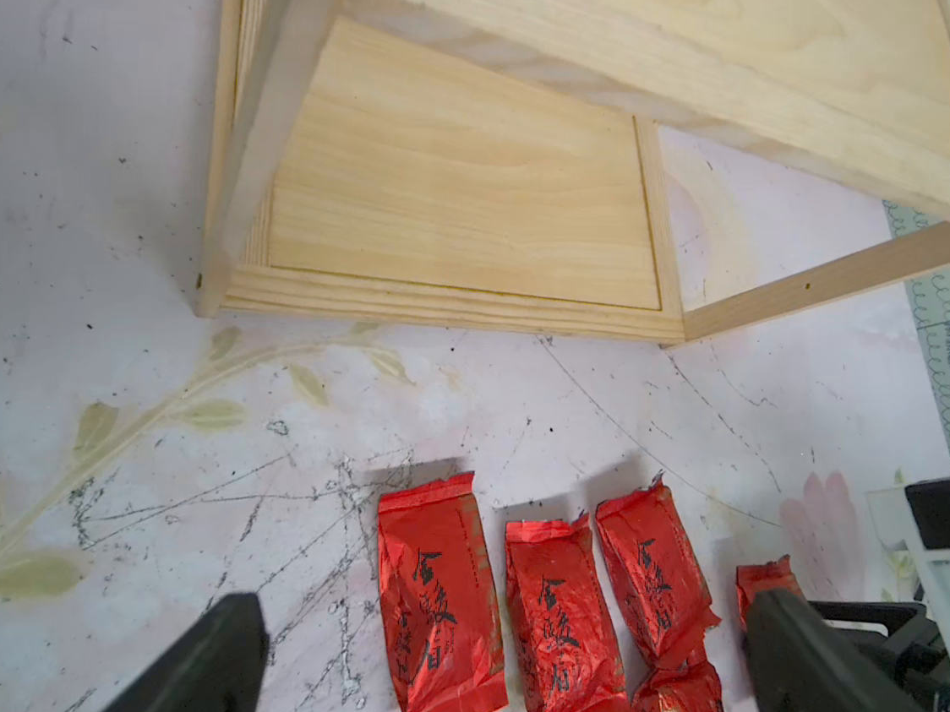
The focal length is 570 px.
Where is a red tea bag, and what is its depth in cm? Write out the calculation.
Location: (440, 612)
Opposite edges: (383, 620), (496, 603)
Span in the image = sqrt((496 - 383)^2 + (620 - 603)^2) = 114 px
Real span ≈ 5.4 cm
Depth = focal length * real span / span in the image = 570 * 5.4 / 114 = 27.0 cm
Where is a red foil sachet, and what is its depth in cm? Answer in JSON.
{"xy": [660, 584], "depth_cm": 33.1}
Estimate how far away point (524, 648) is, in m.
0.287
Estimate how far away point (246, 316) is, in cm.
27.3
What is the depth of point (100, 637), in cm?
21.7
